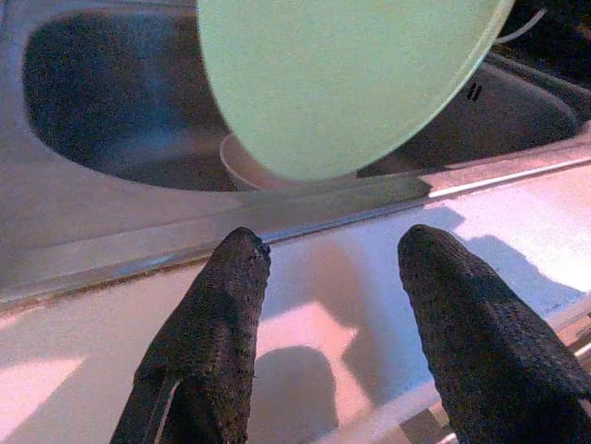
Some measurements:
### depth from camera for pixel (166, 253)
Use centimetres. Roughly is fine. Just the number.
13

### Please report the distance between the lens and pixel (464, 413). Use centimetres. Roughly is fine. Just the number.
7

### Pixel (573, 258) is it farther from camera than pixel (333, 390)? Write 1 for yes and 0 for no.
1

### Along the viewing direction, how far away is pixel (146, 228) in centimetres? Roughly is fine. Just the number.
14

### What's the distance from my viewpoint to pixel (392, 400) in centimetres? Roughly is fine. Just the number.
11

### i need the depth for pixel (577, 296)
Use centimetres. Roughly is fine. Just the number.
16

